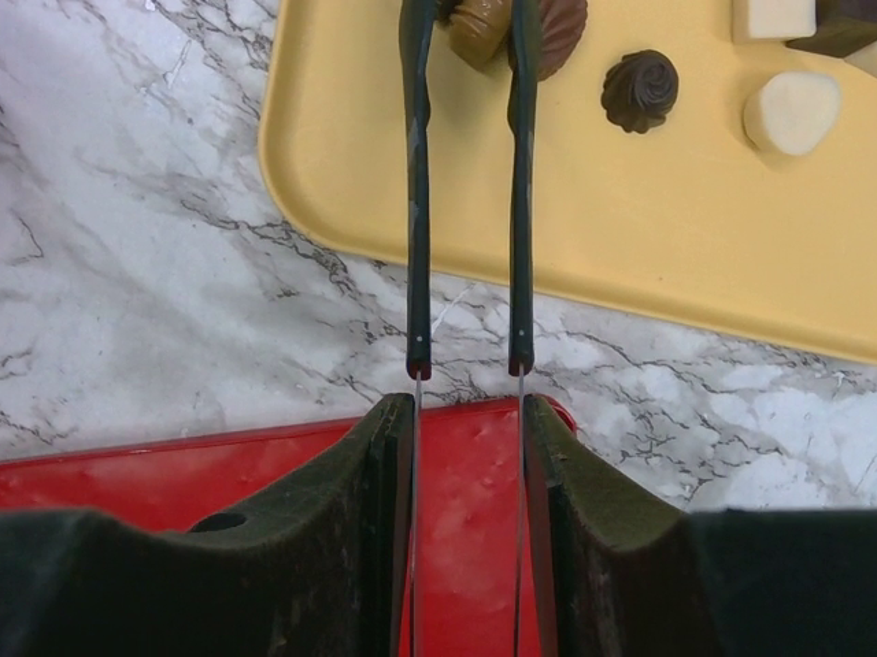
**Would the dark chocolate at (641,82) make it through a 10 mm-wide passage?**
no

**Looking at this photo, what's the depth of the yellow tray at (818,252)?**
Depth: 257 mm.

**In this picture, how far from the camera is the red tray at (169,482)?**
Roughly 227 mm from the viewpoint.

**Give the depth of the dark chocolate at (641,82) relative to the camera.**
Approximately 214 mm.

